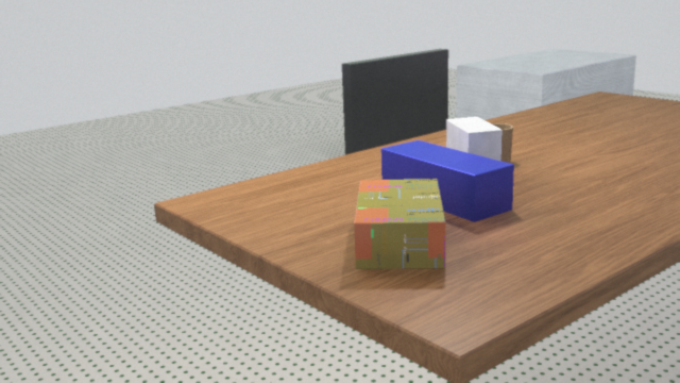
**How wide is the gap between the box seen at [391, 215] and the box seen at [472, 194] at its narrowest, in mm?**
24mm

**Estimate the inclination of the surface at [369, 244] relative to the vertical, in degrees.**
0 degrees

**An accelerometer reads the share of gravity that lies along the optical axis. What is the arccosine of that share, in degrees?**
72 degrees

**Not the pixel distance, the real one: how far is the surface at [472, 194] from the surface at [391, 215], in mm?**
156mm

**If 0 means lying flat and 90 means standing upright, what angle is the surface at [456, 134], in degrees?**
90 degrees

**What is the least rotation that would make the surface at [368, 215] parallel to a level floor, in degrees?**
0 degrees

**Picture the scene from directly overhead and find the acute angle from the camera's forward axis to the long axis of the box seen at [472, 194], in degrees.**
35 degrees

